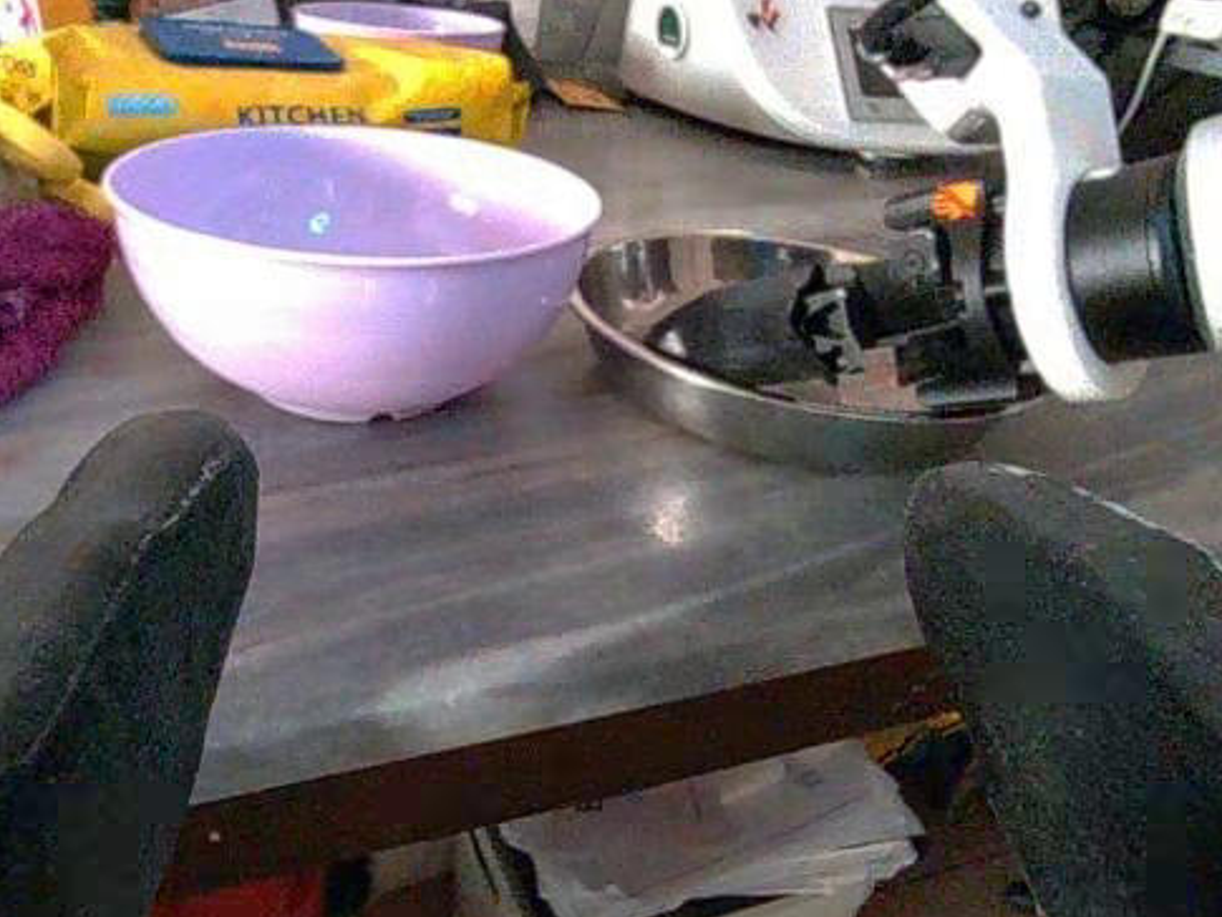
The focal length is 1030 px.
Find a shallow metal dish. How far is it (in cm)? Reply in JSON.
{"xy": [638, 280], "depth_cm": 36.5}
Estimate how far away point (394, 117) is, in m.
0.499
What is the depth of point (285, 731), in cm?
19.8
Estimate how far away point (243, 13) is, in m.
0.639
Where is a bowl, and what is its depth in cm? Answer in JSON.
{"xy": [354, 270], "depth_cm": 24.5}
